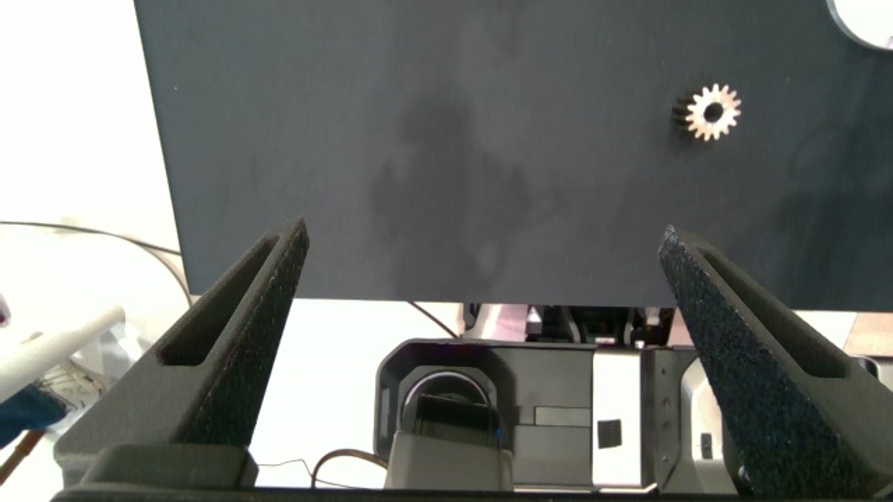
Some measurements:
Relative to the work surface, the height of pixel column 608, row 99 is 0.000 m.
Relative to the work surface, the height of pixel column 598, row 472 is 0.016 m.
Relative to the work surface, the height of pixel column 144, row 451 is 0.341 m.
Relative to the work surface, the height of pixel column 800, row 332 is 0.312 m.
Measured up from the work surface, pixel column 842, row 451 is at 0.336 m.
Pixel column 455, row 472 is 0.143 m above the work surface.
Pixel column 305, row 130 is 0.000 m above the work surface.
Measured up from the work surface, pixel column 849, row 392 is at 0.327 m.
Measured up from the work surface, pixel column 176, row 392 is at 0.331 m.
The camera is 0.389 m above the work surface.
